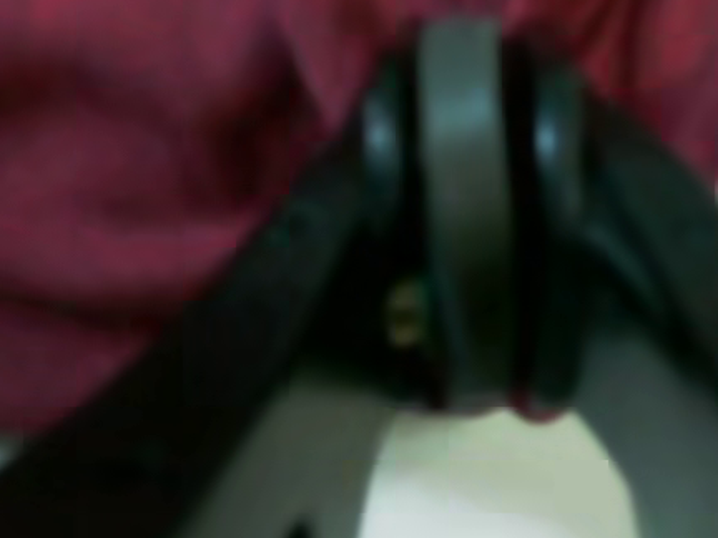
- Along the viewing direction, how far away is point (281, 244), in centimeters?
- Around 8.4 centimeters.
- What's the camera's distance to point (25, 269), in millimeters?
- It's about 142 millimeters away.
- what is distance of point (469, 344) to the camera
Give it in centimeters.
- Maybe 9.5 centimeters.
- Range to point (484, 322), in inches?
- Point (484, 322) sits about 3.7 inches away.
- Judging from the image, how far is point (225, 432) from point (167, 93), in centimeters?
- About 8.3 centimeters apart.
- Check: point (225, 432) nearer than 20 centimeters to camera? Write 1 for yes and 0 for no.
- 1
